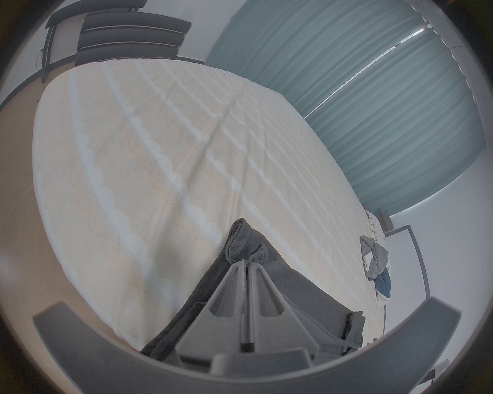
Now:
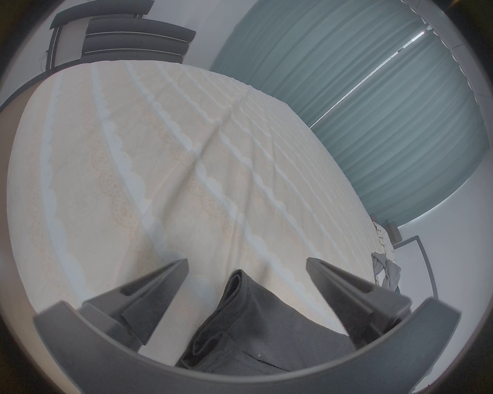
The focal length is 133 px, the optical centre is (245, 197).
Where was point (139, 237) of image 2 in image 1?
[171, 196]
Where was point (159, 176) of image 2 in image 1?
[181, 158]
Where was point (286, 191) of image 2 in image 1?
[275, 173]
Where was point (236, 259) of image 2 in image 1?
[236, 215]
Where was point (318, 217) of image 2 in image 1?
[303, 195]
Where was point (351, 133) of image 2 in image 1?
[345, 123]
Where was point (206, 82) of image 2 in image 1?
[206, 78]
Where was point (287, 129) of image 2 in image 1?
[280, 120]
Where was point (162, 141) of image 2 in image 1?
[179, 132]
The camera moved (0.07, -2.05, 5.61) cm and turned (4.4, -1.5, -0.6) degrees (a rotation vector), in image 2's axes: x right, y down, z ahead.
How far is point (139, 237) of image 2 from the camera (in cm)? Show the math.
Match in image 1: (171, 196)
Lens distortion: too large to triangulate
Estimated depth ≈ 7.9 cm
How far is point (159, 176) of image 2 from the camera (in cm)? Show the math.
Match in image 1: (181, 158)
Lens distortion: too large to triangulate
Estimated depth ≈ 11.1 cm
